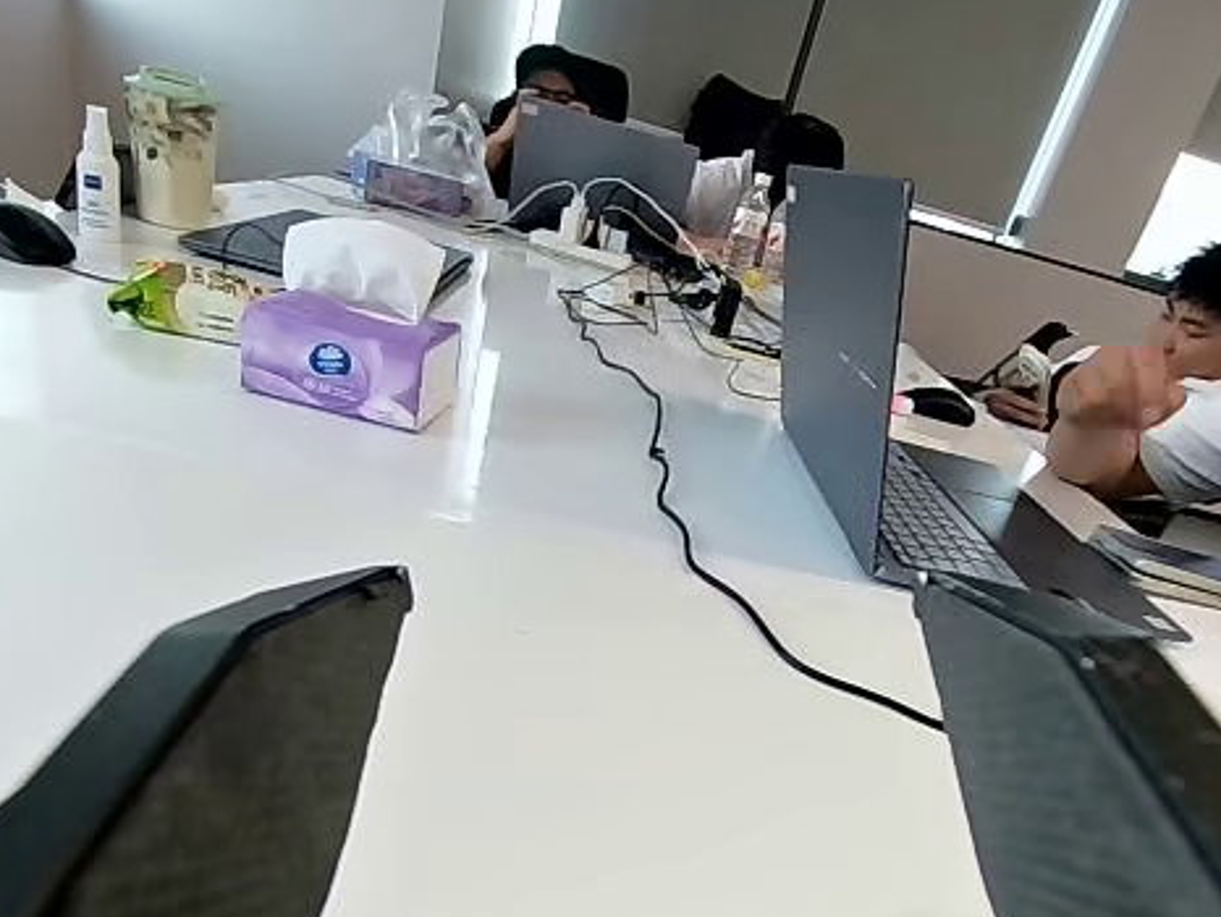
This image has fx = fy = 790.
The horizontal direction the laptop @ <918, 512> must move in the image to reach the purple tissue box @ <323, 355> is left.
Horizontally in the image, the laptop is, relative to the white tissue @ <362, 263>, to the right.
For the laptop versus the white tissue in the camera frame, the vertical direction is down.
The vertical direction in the picture that takes the laptop to the purple tissue box @ <323, 355> is up.
